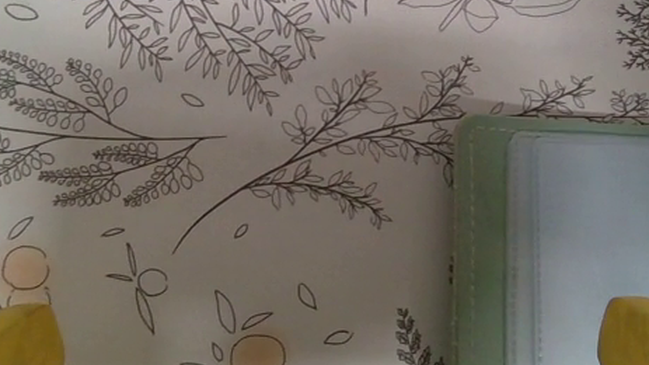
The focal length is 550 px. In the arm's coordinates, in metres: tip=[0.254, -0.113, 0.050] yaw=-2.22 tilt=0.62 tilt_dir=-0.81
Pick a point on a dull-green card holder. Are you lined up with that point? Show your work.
Dull-green card holder: pixel (491, 145)
Spot straight below the gripper: (312, 294)
Offset right in the image ≈ 0.042 m
Offset up in the image ≈ 0.034 m
Image right, in the arm's axes = (cos(yaw), sin(yaw)) = (cos(-2.22), sin(-2.22)) = (-0.605, -0.797)
Image up, in the arm's axes = (-sin(yaw), cos(yaw)) = (0.797, -0.605)
Move = offset right · image right + offset up · image up = 0.042 · (-0.605, -0.797) + 0.034 · (0.797, -0.605) = (0.002, -0.054) m
Goal = tip + move = (0.254, -0.113) + (0.002, -0.054) = (0.256, -0.167) m
Length of the move = √(0.002² + (-0.054)²) = 0.054 m
Lined up (within 0.02 m)? 0.054 ≥ 0.02, so no
